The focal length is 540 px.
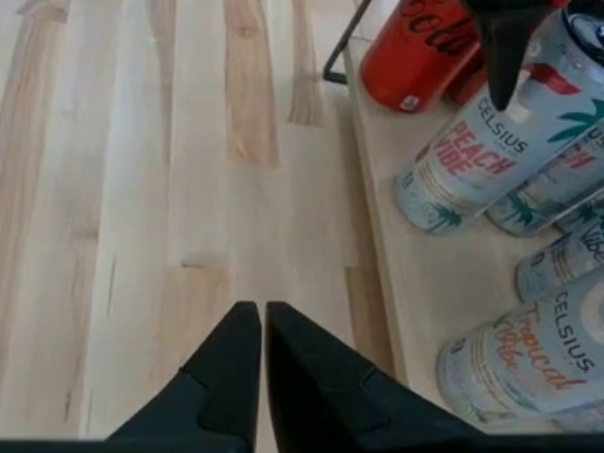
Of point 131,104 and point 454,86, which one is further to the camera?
point 454,86

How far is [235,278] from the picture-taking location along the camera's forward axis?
14.41 inches

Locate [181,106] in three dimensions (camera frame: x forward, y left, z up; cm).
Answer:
(42.1, 9.7, 9.5)

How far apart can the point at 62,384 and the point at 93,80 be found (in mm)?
235

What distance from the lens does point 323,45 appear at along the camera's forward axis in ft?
1.716

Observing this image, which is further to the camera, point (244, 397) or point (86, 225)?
point (86, 225)

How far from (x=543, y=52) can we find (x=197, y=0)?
0.322 meters

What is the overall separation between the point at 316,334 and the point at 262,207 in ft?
1.045

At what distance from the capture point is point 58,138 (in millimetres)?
365

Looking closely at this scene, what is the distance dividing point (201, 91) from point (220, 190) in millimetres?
96

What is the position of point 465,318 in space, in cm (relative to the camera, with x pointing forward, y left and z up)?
(36.6, -10.4, -6.0)

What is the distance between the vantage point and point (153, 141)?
0.395m

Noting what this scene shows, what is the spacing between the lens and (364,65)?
429 mm

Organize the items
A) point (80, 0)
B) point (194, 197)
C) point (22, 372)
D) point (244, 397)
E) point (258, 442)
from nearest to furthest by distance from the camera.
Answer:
point (244, 397), point (22, 372), point (258, 442), point (194, 197), point (80, 0)

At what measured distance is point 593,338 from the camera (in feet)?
0.800

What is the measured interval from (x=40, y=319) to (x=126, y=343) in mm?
53

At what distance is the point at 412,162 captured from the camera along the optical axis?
1.258 feet

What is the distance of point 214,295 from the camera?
354mm

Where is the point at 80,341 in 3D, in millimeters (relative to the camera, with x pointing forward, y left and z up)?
(304, 132, -69)

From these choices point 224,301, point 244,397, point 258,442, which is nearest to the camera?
point 244,397

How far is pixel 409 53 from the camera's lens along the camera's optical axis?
389 mm

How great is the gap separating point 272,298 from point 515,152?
0.172 m

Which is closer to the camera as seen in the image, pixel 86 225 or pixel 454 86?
pixel 86 225
